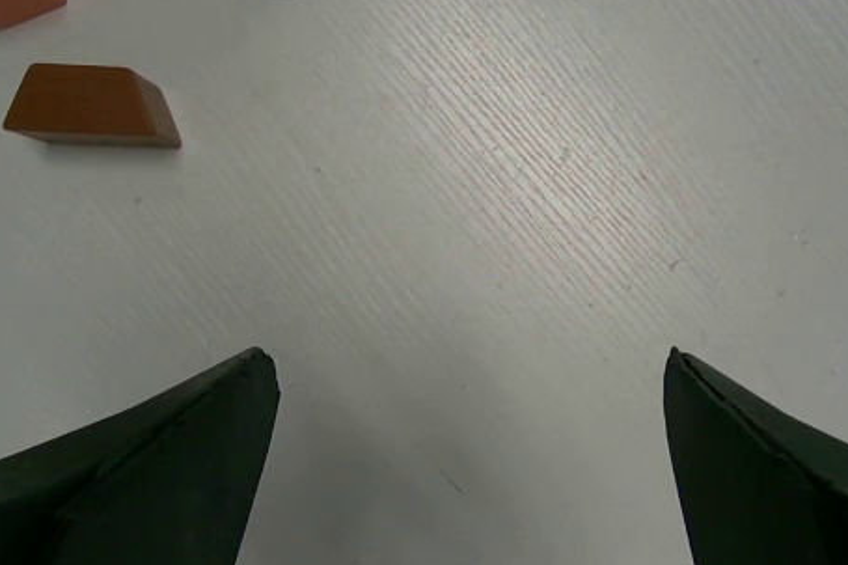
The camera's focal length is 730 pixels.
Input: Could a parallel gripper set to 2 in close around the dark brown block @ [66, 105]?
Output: Yes
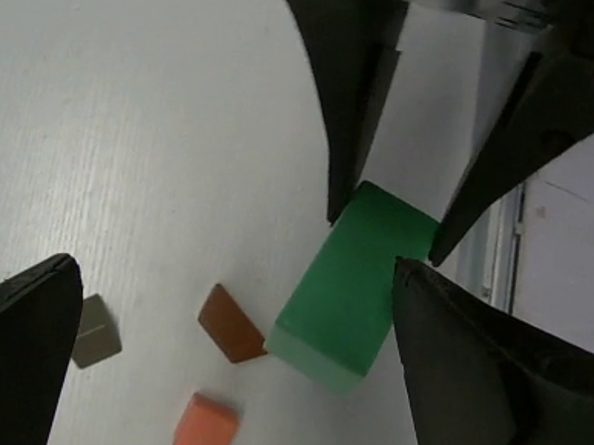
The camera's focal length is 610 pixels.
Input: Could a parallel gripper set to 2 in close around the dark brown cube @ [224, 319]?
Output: Yes
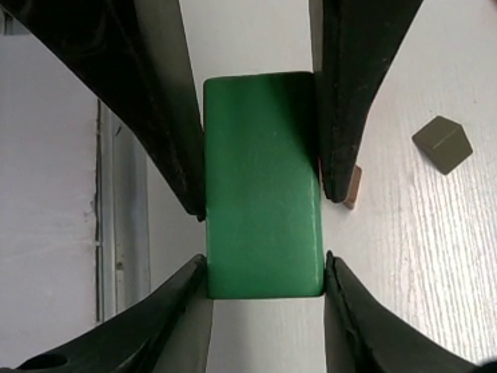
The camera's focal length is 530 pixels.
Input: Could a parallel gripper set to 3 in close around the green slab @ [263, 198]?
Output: Yes
